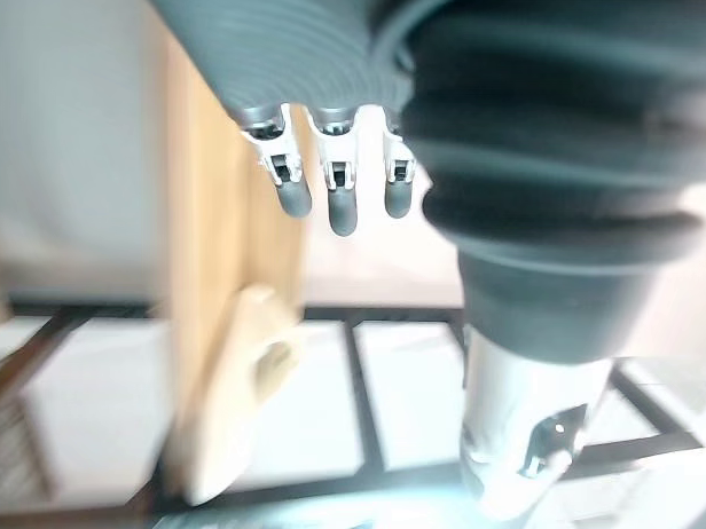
Quick one: depth of the spot at column 500, row 476, in centimetres? A rough figure will do. Write numbers in words.
nine centimetres

What is the distance between the camera and the spot at column 352, row 118, in centimetres? A rough figure will do. Write numbers in words.
ten centimetres

Straight-line distance, the spot at column 352, row 118 to the spot at column 334, row 195, in centimetres? A rough figure will do. Write numbers in words.
seven centimetres

What's the straight distance from the spot at column 696, row 13 over to the spot at column 575, row 408, in centimetres? A rough figure will do. Write numbers in words.
six centimetres

Depth to the spot at column 520, row 376, please. (in centimetres) A rough figure will do. Write numbers in words.
seven centimetres

Farther one, the spot at column 696, row 13 or the spot at column 334, row 195?
the spot at column 334, row 195

the depth at the spot at column 575, row 408, in centimetres? A rough figure will do. Write numbers in words.
six centimetres

What is the depth value of the spot at column 346, row 102, in centimetres? A rough figure will do. Write numbers in words.
seven centimetres

